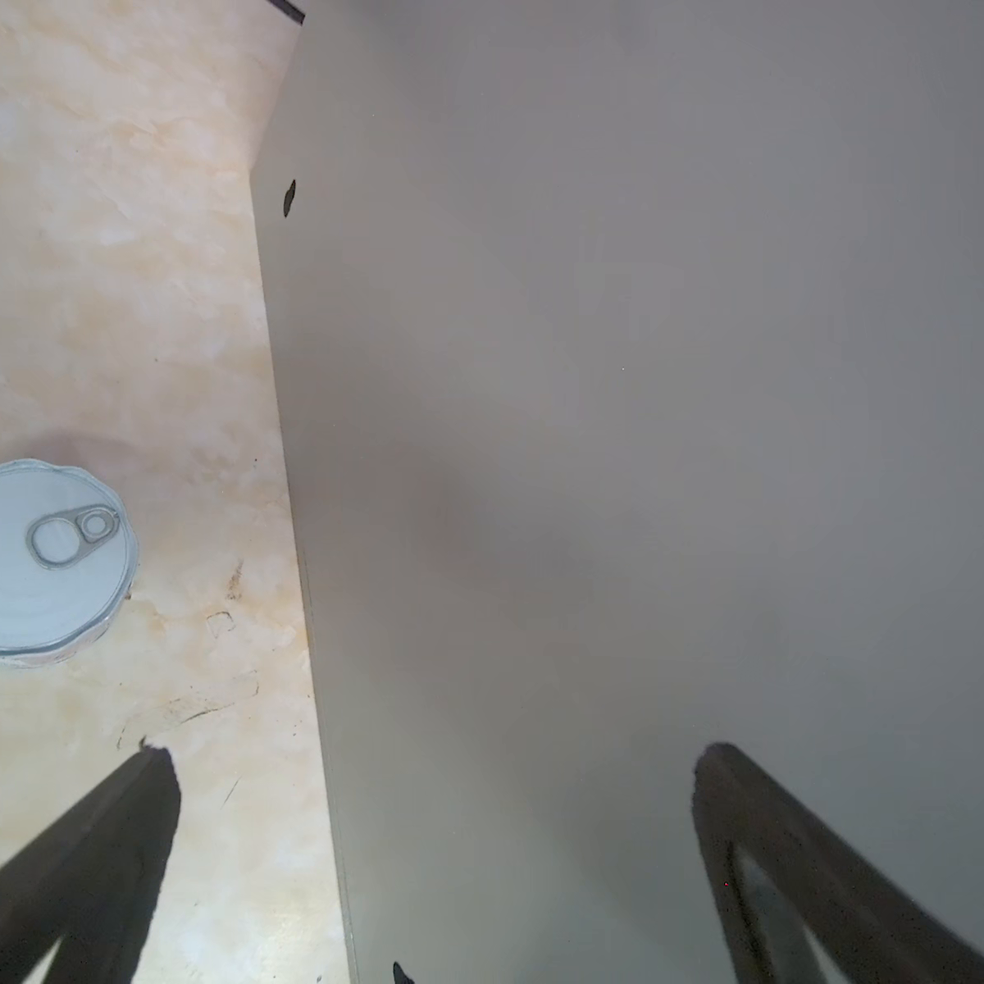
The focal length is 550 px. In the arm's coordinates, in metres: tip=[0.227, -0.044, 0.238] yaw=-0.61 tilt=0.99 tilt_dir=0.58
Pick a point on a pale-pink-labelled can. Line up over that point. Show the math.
Pale-pink-labelled can: pixel (22, 562)
Where the gripper would land: (197, 751)
Error right in the image ≈ -0.085 m
Error up in the image ≈ 0.065 m
Image right, in the arm's axes = (cos(yaw), sin(yaw)) = (cos(-0.61), sin(-0.61)) = (0.820, -0.573)
Image up, in the arm's axes = (-sin(yaw), cos(yaw)) = (0.573, 0.820)
Move = error right * image right + error up * image up = -0.085 * (0.820, -0.573) + 0.065 * (0.573, 0.820) = (-0.032, 0.102) m
New position = tip + move = (0.227, -0.044) + (-0.032, 0.102) = (0.195, 0.058) m
Length of the move = sqrt((-0.032)^2 + 0.102^2) = 0.107 m
Lined up to begin with (within 0.02 m)? 0.107 >= 0.02, so no
